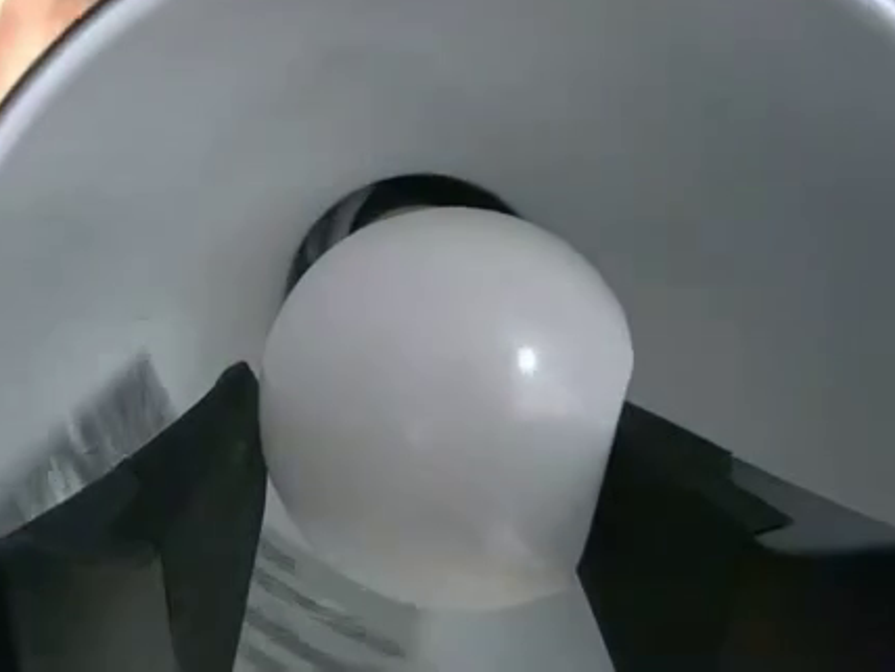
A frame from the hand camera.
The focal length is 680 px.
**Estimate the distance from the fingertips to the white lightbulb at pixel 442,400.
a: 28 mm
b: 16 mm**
a

